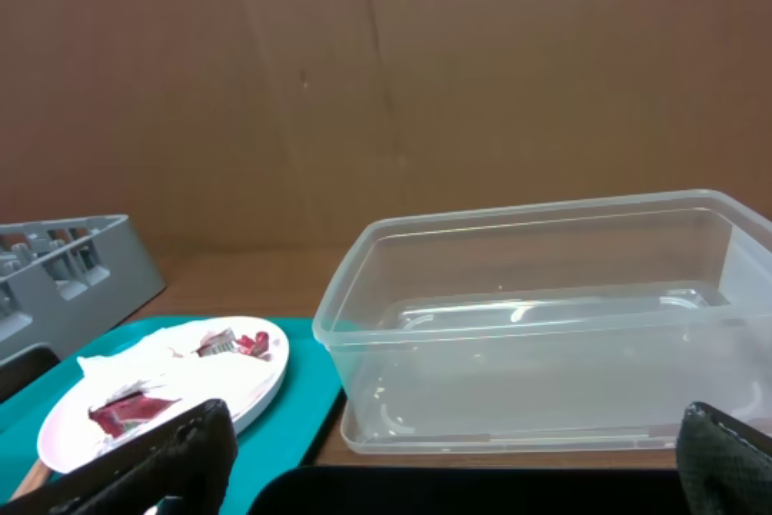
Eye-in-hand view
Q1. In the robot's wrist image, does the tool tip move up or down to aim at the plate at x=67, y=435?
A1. down

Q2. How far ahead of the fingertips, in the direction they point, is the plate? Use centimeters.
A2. around 18.9 cm

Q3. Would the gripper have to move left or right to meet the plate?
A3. left

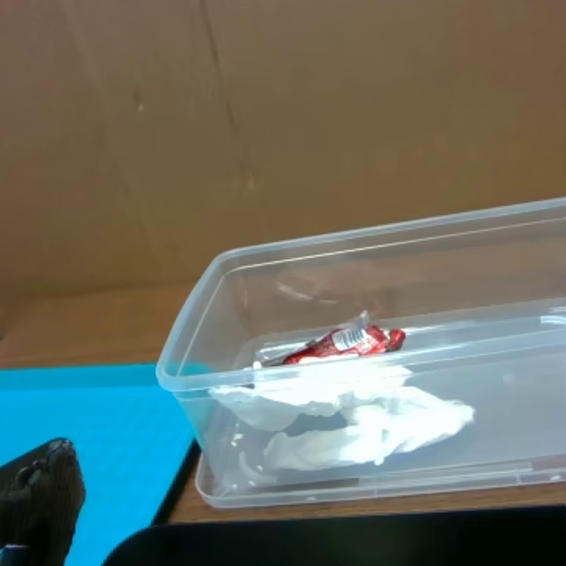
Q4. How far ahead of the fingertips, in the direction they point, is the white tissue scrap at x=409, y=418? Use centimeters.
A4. around 16.5 cm

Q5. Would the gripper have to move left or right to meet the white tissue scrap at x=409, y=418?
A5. right

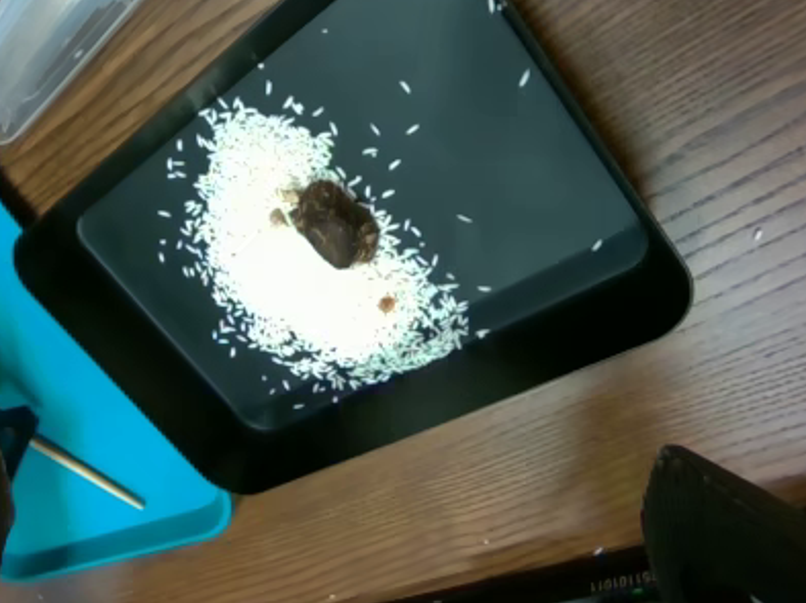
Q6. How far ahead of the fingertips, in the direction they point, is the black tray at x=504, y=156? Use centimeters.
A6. around 19.6 cm

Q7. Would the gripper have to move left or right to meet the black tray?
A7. right

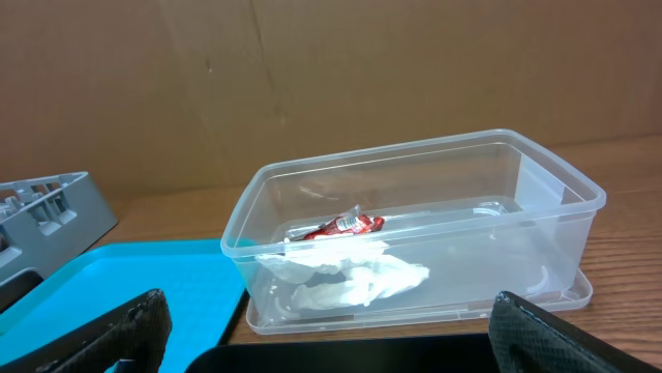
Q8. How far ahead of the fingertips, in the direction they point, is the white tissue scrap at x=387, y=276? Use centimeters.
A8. around 16.5 cm

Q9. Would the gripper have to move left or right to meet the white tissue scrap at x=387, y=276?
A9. right

